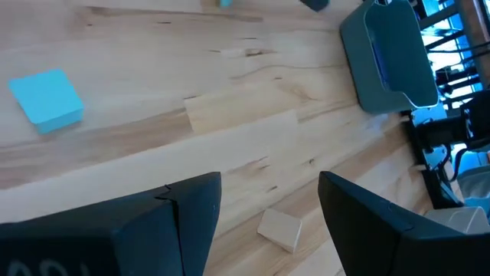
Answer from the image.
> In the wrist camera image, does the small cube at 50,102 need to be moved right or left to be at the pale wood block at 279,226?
right
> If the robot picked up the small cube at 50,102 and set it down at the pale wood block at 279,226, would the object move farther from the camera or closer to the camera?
farther
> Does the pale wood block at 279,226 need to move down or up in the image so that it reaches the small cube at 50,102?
up
